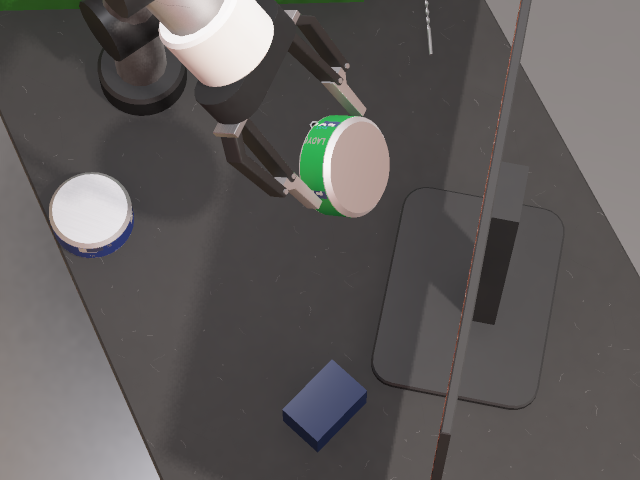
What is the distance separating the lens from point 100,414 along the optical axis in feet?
8.813

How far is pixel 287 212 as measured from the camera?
201.0 centimetres

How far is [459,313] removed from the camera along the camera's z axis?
1.957 m

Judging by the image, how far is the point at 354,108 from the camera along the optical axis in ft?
5.336

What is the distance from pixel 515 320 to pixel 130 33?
481 mm

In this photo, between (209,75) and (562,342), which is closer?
(209,75)

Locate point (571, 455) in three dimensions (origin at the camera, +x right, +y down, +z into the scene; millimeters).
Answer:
(249, 213, 1911)

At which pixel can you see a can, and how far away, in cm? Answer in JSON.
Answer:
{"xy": [345, 165], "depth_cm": 160.5}

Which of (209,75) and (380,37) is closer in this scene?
(209,75)

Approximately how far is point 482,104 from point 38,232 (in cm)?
94.4

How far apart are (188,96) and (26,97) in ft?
0.566

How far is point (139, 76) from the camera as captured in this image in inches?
78.97

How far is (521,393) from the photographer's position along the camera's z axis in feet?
6.315

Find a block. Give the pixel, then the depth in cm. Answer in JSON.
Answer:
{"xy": [324, 405], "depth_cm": 189.0}

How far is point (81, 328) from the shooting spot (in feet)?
8.969

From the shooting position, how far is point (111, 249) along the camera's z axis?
1.979 meters

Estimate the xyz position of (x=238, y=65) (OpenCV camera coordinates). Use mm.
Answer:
(-63, -134, 1485)

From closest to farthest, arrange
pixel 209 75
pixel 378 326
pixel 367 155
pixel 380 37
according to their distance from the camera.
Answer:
pixel 209 75
pixel 367 155
pixel 378 326
pixel 380 37

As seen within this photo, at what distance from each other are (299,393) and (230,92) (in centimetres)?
48.1
